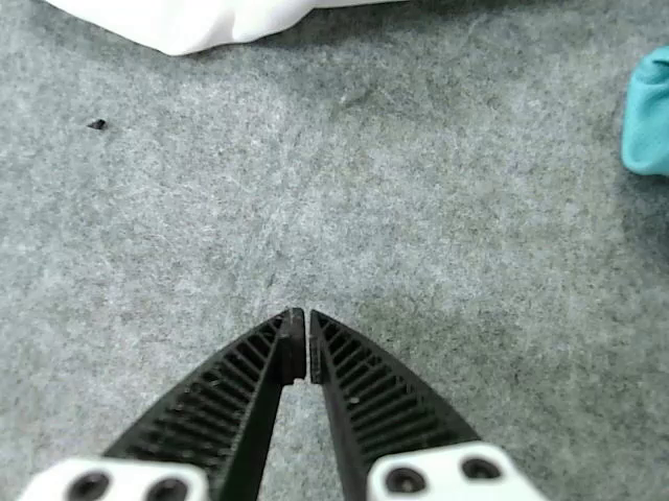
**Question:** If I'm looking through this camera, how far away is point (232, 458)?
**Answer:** 79 millimetres.

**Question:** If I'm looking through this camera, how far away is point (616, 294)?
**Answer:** 129 millimetres.

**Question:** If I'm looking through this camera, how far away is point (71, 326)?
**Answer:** 159 millimetres.

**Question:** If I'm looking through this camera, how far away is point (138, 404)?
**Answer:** 150 millimetres.

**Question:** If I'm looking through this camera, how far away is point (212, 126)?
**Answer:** 162 millimetres.

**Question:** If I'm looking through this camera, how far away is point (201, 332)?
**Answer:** 150 millimetres.

